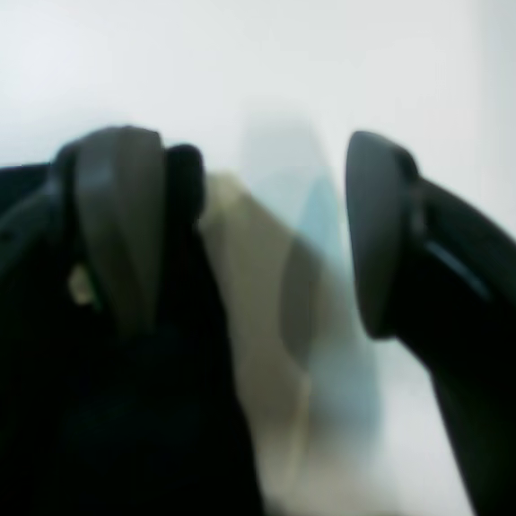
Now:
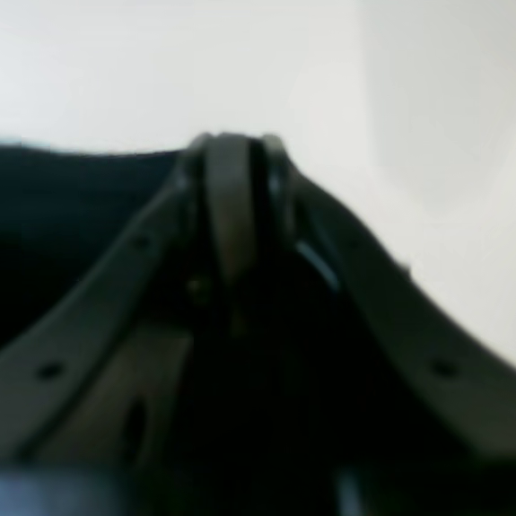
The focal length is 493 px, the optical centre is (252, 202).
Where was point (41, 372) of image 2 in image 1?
on the gripper
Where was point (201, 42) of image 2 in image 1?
[121, 75]
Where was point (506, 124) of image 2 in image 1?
out of view
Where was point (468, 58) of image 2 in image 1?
out of view
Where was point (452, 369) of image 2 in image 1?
on the gripper
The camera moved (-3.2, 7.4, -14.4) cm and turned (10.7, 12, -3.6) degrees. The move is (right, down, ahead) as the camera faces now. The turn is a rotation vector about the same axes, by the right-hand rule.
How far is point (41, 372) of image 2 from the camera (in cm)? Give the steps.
Same point in image 1: it moves with the camera, so can't triangulate
Depth ~ 5.7 cm
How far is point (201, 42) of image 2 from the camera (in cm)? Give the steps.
Same point in image 1: (121, 75)
Lens distortion: small
With the camera's turn undone = (121, 75) rotated by (-10.7, -12, 3.6) degrees = (15, 152)
Shift in x = 15 - 201 = -186 px
Pixels from centre = 15 - 252 = -237 px
Depth = (focal length * move right - pixels from centre * move ahead) / shift = (493 * (-3.2) - (-237) * (-14.4)) / (-186) = (-1577.6 - 3412.8) / (-186) = -4990.4 / (-186) = 26.8 cm
